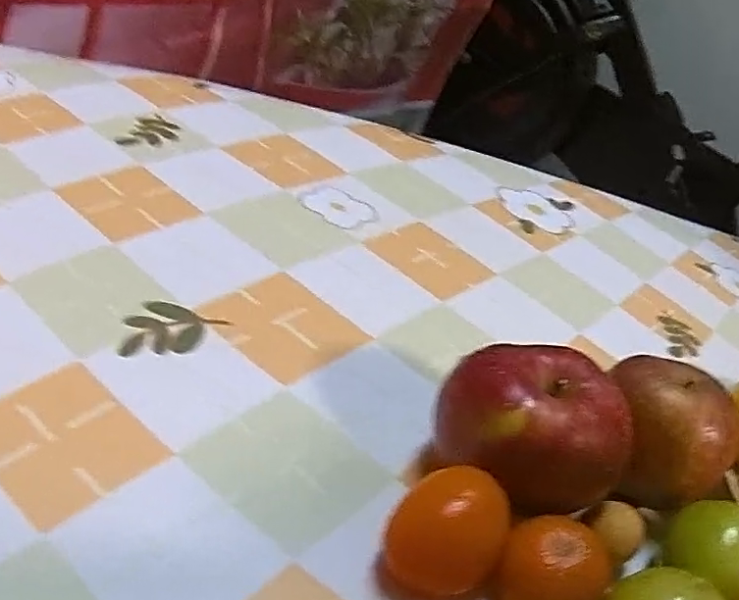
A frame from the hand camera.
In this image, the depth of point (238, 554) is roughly 216 mm.
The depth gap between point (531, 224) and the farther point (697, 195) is 811 mm.
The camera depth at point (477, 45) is 1474 mm.
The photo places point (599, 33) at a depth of 1300 mm.
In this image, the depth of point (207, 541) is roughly 217 mm.
